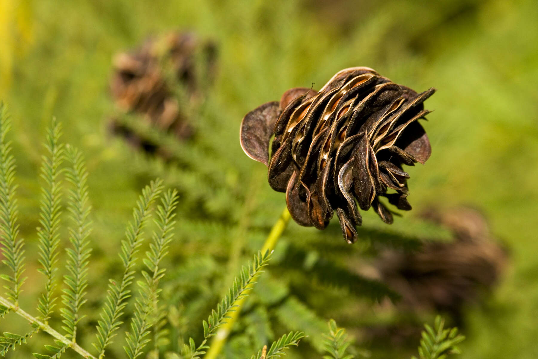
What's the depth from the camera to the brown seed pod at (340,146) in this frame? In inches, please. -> Roughly 3.0 in
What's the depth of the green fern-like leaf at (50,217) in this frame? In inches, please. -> Roughly 3.4 in
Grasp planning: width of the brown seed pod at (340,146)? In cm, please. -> Roughly 2.8 cm
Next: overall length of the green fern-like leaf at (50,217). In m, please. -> Roughly 0.035 m
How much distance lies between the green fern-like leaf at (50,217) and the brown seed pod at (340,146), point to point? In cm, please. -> Roughly 5.1 cm
